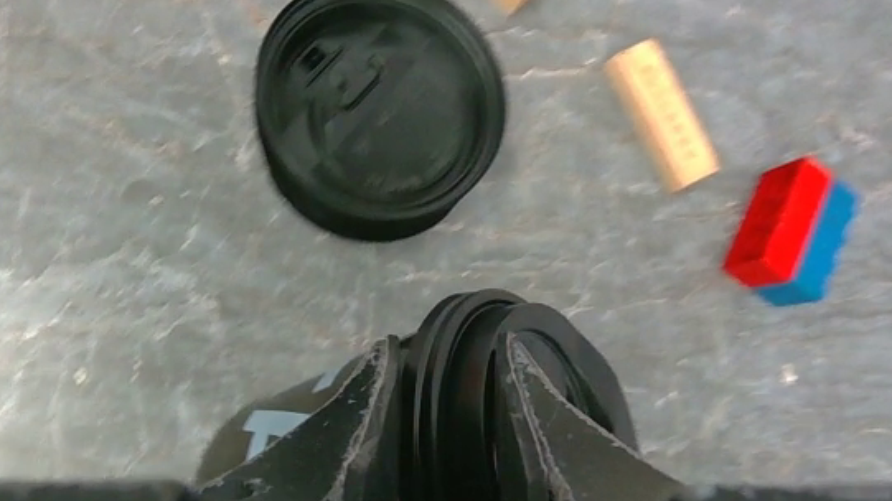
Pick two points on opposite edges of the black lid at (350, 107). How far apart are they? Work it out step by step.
Actual size ~ 9.1 cm
Edges: (256, 107), (503, 107)
Size in pixels = 503 - 256 = 247 px
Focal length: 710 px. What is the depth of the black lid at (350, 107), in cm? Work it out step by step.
Depth = focal length * actual size / size in pixels = 710 * 9.1 / 247 = 26.2 cm
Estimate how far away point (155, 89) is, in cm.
29.6
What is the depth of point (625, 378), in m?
0.34
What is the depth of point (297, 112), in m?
0.26
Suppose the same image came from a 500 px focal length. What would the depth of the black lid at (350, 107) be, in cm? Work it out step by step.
Depth = focal length * actual size / size in pixels = 500 * 9.1 / 247 = 18.4 cm
